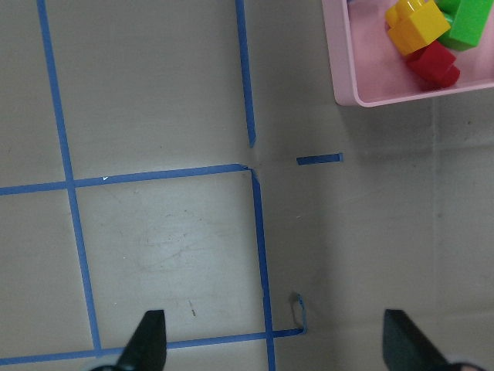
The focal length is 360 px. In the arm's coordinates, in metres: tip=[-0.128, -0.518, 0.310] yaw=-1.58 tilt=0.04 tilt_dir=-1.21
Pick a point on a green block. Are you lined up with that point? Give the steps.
Green block: at (467, 15)
Going straight down, the gripper lands at: (251, 207)
Gap right in the picture ≈ 0.255 m
Gap up in the picture ≈ 0.226 m
Picture right, in the arm's axes = (cos(yaw), sin(yaw)) = (cos(-1.58), sin(-1.58)) = (-0.009, -1.000)
Picture up, in the arm's axes = (-sin(yaw), cos(yaw)) = (1.000, -0.009)
Move = gap right * picture right + gap up * picture up = 0.255 * (-0.009, -1.000) + 0.226 * (1.000, -0.009) = (0.224, -0.257) m
Goal = tip + move = (-0.128, -0.518) + (0.224, -0.257) = (0.096, -0.775) m
Distance to move = sqrt(0.224^2 + (-0.257)^2) = 0.341 m
Lined up (within 0.02 m)? 0.341 >= 0.02, so no
